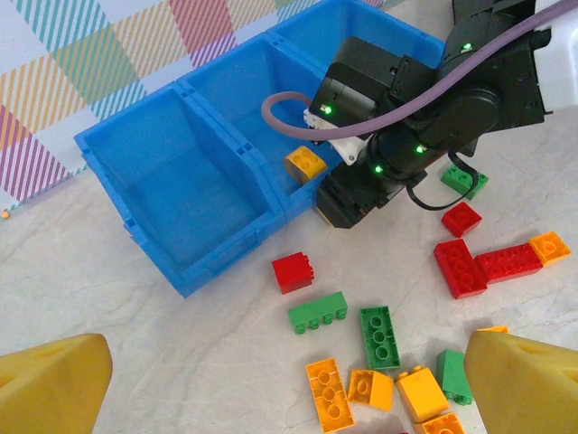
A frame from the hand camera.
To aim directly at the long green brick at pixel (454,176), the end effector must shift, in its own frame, down.
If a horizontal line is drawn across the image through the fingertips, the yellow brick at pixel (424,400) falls below it.
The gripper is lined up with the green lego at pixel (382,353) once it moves 102 mm to the right and 216 mm down.
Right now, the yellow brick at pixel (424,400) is 301 mm from the gripper tips.
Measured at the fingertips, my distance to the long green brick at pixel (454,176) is 445 mm.
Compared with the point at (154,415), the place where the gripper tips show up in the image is higher.
